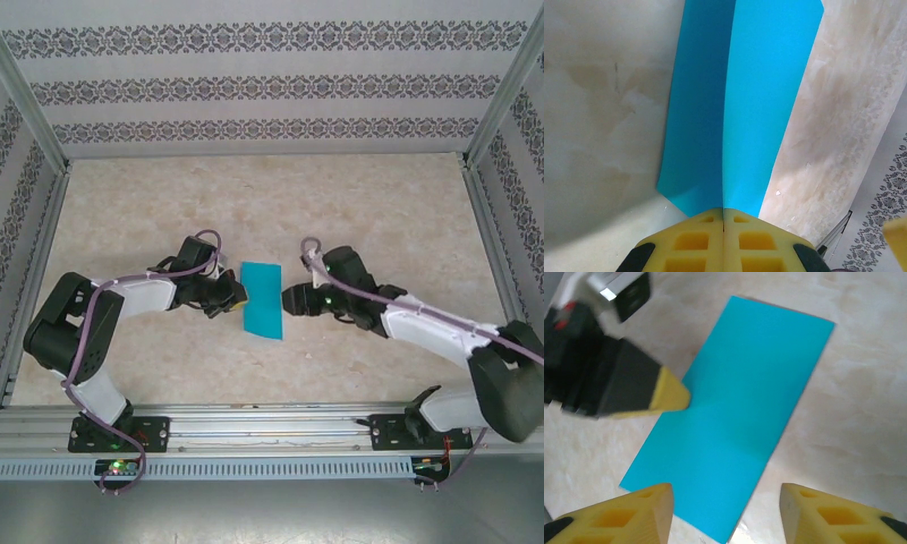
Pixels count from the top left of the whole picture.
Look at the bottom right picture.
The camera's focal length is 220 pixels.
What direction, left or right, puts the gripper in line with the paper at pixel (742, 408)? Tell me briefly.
Right for the paper at pixel (742, 408).

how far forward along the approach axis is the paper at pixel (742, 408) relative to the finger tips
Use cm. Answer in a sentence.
I'd say 10.4 centimeters.

